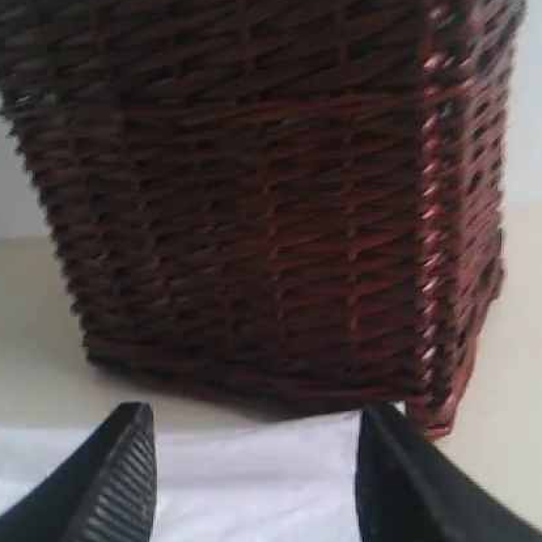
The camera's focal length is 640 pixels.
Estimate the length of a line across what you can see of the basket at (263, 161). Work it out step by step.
Physical size ~ 29.7 cm
Opposite edges: (43, 208), (498, 208)
Size in the image = 498 - 43 = 455 px
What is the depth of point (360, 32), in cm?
28.3
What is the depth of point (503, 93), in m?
0.375
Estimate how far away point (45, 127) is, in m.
0.396
